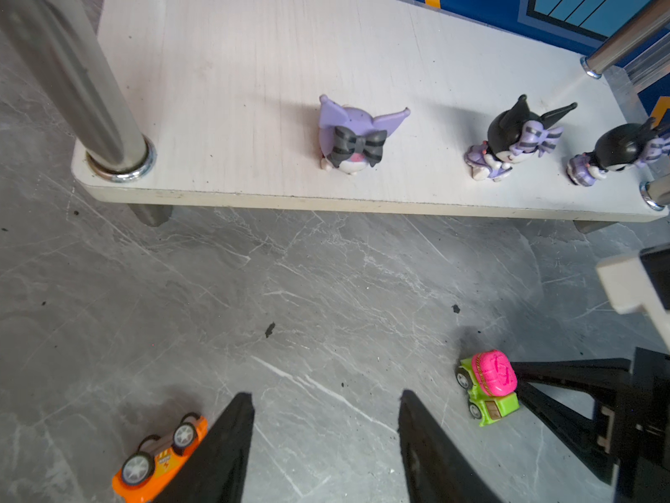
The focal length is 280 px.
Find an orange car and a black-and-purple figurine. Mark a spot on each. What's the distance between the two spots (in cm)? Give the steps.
Orange car: at (150, 468), depth ≈ 14.1 cm
Black-and-purple figurine: at (630, 145), depth ≈ 21.0 cm
Gap across the image ≈ 36.0 cm
Depth gap = 21.0 - 14.1 = 6.9 cm
Distance = √(gap across the image² + depth gap²) = √(36.0² + 6.9²) = 36.7 cm
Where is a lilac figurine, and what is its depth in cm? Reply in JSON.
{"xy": [354, 133], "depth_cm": 14.7}
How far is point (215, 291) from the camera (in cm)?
20.3
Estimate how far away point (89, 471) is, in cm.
15.6
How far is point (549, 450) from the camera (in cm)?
24.0
